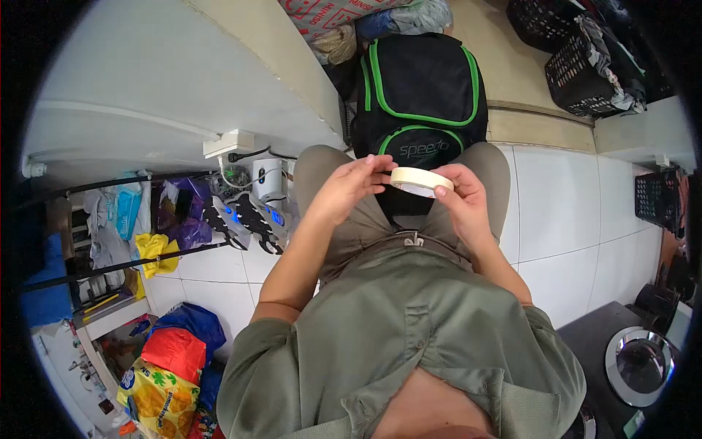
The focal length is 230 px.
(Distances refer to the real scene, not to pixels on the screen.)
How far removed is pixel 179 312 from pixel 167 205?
2.246ft

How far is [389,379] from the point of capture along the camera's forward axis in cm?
14.8

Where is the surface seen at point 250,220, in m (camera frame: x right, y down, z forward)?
(-0.324, -0.020, 0.612)

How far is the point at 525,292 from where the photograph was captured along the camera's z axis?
299 mm

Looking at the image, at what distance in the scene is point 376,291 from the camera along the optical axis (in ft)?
0.821

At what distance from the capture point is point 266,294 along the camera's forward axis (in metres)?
0.336

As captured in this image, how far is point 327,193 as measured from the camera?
294mm

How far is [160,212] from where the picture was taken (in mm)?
631

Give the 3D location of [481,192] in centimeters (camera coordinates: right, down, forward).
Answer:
(15.6, -4.4, 25.8)

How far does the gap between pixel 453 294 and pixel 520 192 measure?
2.332ft

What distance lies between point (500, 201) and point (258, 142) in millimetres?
642

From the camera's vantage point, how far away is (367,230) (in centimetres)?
45.7

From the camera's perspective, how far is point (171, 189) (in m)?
0.632

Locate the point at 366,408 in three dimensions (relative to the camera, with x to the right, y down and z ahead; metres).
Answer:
(0.005, 0.137, 0.129)

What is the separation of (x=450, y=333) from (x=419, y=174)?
0.186 m

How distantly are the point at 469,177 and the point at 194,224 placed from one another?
898 millimetres

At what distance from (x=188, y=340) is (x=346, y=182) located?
1090 mm

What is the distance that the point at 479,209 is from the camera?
0.258 metres

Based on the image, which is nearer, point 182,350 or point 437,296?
point 437,296
